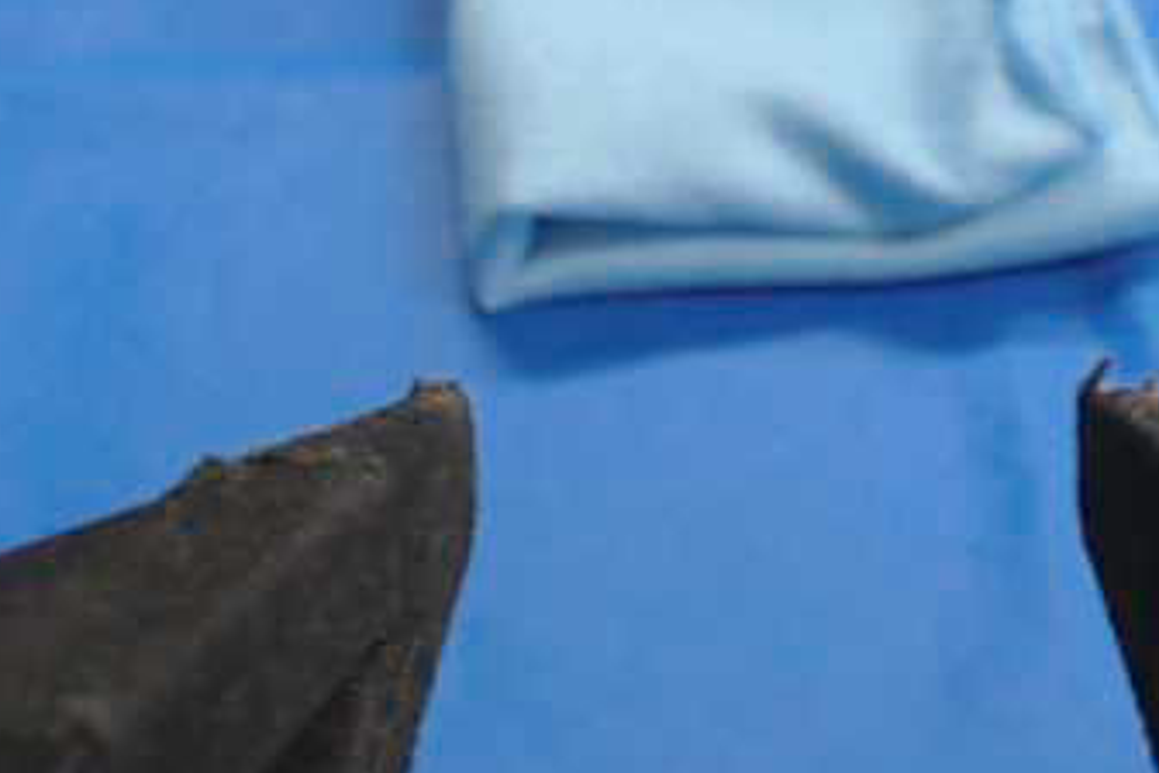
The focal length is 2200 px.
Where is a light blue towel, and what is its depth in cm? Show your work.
Pixel: (805, 56)
Edge pixels: (449, 63), (1137, 12)
Size in the image = √((1137 - 449)² + (63 - 12)²) = 690 px
Actual size ≈ 15.2 cm
Depth = focal length × actual size / size in the image = 2200 × 15.2 / 690 = 48.5 cm
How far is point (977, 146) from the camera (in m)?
0.446
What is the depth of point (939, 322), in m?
0.432
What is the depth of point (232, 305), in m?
0.436
